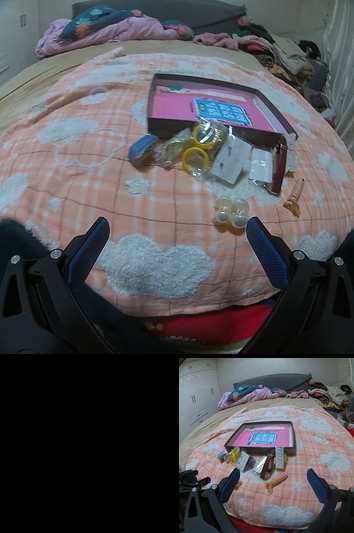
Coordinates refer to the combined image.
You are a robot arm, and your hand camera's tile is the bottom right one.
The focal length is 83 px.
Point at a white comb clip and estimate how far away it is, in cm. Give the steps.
Location: (280, 457)
Edge pixels: (280, 447), (281, 468)
Size in pixels = sqrt((281 - 280)**2 + (468 - 447)**2) = 21 px
True size ~ 6.9 cm
Distance = focal length * true size / size in pixels = 83 * 6.9 / 21 = 27.3 cm
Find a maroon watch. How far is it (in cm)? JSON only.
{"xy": [268, 465], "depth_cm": 27.4}
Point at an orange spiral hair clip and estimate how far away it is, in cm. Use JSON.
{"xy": [278, 481], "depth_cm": 23.0}
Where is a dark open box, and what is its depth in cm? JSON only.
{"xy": [292, 438], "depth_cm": 34.2}
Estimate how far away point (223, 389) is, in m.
1.945
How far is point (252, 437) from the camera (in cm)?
41.5
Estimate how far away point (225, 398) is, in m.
1.350
